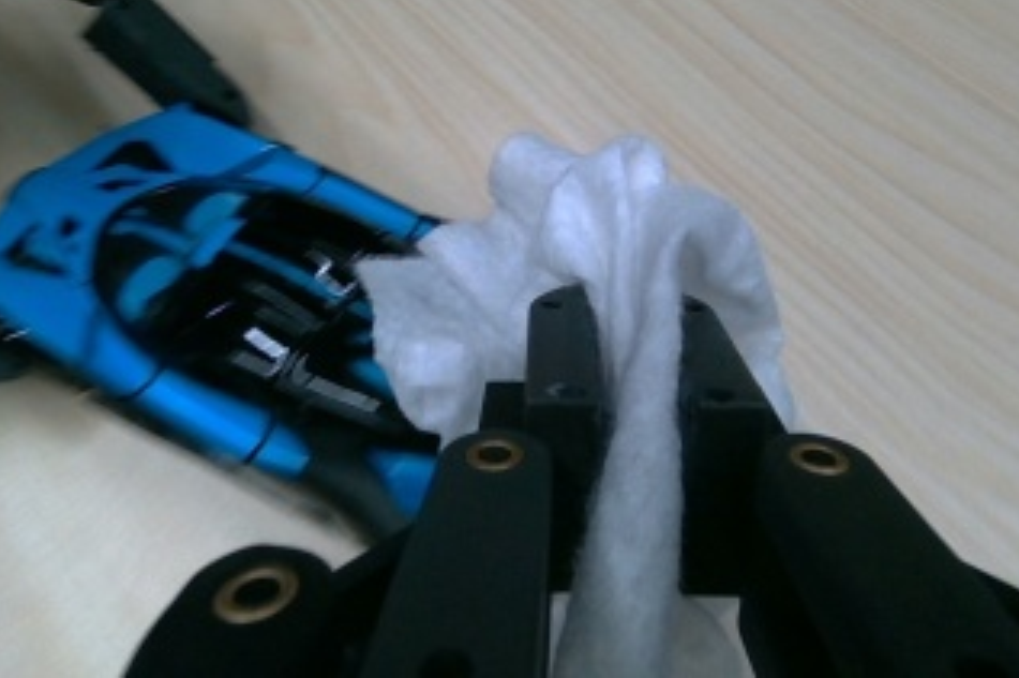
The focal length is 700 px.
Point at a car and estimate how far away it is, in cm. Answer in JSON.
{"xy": [162, 271], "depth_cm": 13.9}
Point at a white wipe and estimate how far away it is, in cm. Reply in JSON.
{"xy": [628, 236], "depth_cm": 10.3}
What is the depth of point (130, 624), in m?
0.130
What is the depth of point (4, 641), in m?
0.127
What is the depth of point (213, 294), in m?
0.136
